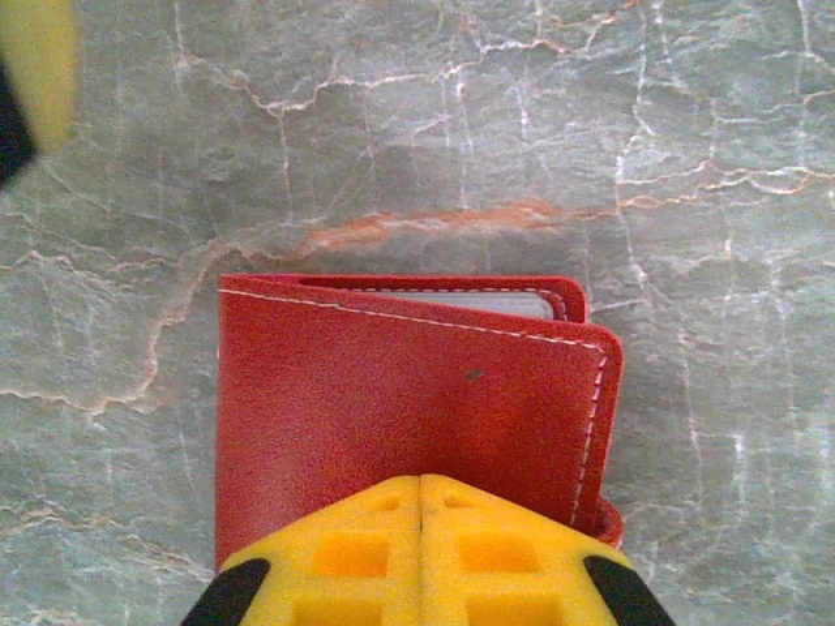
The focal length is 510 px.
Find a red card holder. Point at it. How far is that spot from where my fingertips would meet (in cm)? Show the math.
Where the fingertips would meet: pixel (424, 500), depth: about 9.3 cm
Red card holder: pixel (355, 384), depth: about 9.3 cm
Forward = object depth - fingertip depth = 9.3 - 9.3 = 0.0 cm
Right of the fingertips: about -1.3 cm
Down from the fingertips: about -2.2 cm
Straight-line distance = sqrt(forward^2 + right^2 + down^2) = sqrt(0.0^2 + (-1.3)^2 + (-2.2)^2) = 2.6 cm
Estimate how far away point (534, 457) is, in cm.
8.6
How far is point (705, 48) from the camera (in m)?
0.09
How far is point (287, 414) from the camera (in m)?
0.10
